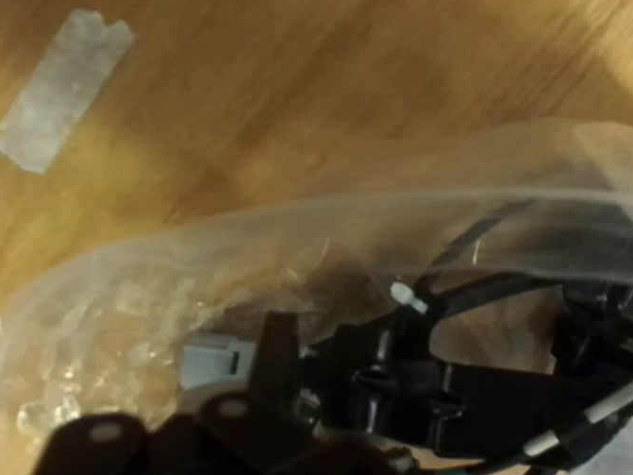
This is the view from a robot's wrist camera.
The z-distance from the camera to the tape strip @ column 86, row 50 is 156 mm.
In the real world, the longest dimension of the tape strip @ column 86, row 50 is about 40 mm.
